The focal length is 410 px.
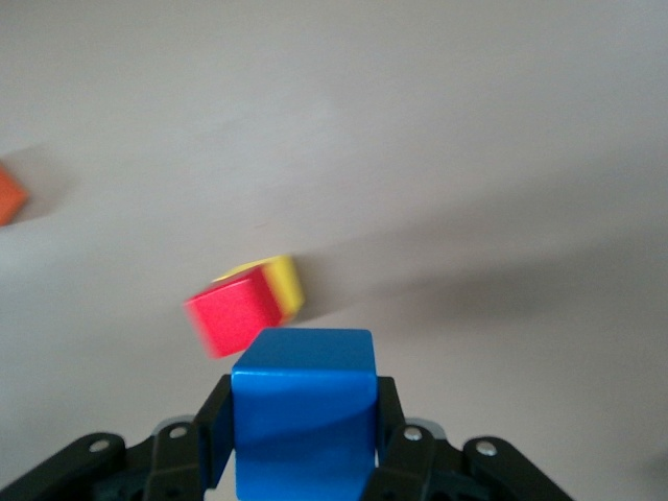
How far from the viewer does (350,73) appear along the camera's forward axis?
1.099 feet

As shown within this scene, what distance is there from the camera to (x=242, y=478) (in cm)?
13.9

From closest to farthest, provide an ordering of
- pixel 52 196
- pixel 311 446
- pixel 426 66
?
pixel 311 446
pixel 426 66
pixel 52 196

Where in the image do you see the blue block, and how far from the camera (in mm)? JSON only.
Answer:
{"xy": [304, 401], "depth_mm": 136}

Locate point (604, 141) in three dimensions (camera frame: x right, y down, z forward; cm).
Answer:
(21.4, -8.8, 32.0)

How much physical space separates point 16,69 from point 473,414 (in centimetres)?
53.9

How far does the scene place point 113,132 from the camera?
37.3 cm

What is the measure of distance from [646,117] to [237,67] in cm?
33.3

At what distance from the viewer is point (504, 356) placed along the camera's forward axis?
1.206 ft

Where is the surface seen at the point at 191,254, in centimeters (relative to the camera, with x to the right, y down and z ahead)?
(-13.9, 0.2, 38.7)

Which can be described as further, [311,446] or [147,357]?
[147,357]

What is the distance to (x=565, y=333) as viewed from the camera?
356 millimetres

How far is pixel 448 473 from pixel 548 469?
1.189 ft

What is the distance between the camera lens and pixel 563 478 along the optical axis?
0.39m

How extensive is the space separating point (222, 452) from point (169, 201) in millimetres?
298

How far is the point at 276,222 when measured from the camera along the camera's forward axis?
14.55 inches

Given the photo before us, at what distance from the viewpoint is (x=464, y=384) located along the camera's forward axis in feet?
1.24

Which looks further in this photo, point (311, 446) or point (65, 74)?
point (65, 74)
